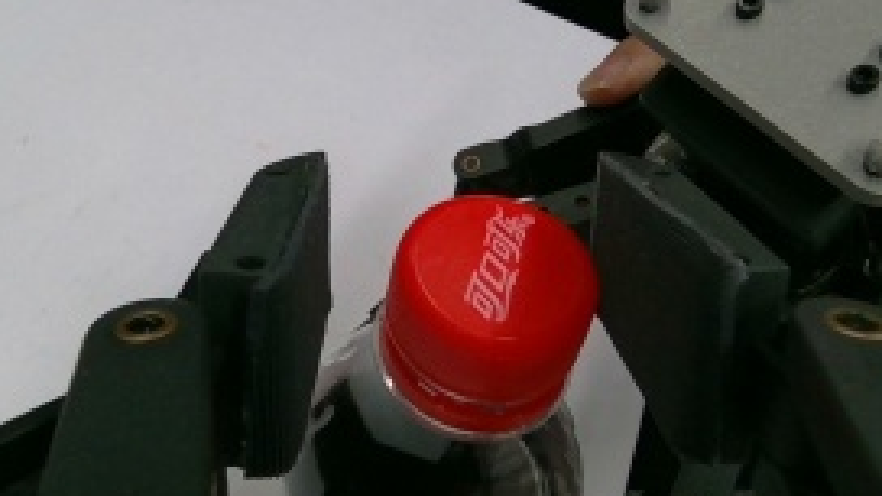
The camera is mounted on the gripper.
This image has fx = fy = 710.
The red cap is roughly 3.1 cm across.
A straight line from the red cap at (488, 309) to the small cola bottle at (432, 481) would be 3.6 cm long.
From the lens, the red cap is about 10.7 cm away.
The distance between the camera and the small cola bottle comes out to 12.2 cm.
